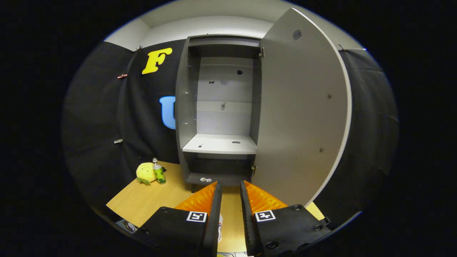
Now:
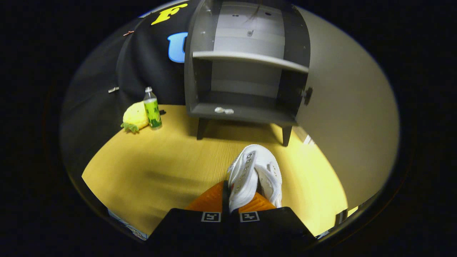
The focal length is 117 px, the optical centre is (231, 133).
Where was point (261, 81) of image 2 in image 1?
hidden
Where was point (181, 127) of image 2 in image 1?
[180, 184]
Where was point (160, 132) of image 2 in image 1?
[165, 186]
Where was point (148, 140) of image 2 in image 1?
[158, 191]
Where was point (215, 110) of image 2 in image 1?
[200, 179]
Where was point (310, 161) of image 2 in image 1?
hidden
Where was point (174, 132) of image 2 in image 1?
[175, 187]
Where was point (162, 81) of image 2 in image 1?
[159, 142]
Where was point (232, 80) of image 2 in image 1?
hidden
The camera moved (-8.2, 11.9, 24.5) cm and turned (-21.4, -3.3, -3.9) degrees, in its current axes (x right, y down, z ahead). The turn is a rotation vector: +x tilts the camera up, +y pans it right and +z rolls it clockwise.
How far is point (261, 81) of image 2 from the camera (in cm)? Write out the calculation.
In image 1: hidden, so can't triangulate
Depth ≈ 50.2 cm
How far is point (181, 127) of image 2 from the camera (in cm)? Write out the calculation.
In image 1: (180, 184)
Lens distortion: too large to triangulate
Depth ≈ 45.7 cm
